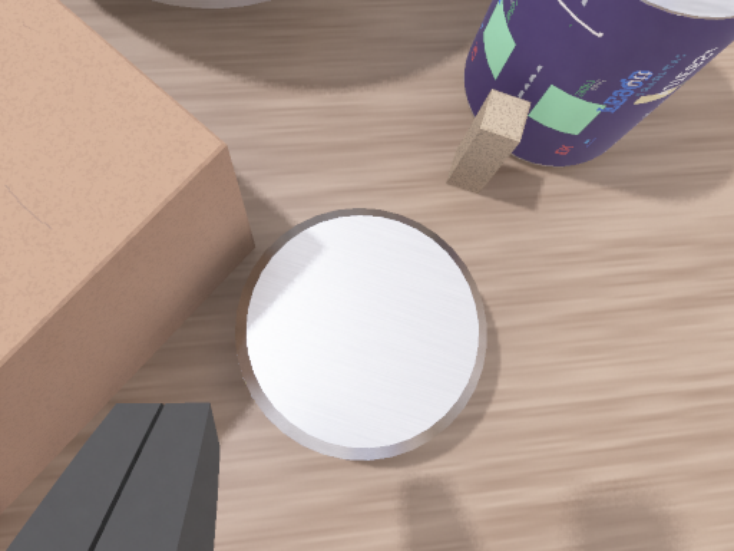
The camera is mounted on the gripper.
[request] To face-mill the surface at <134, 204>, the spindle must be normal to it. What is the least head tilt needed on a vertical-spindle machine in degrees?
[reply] 0
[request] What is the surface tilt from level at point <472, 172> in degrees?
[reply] 90
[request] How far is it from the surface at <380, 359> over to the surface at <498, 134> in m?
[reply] 0.08
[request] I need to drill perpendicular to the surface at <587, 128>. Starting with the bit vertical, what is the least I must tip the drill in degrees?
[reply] 90
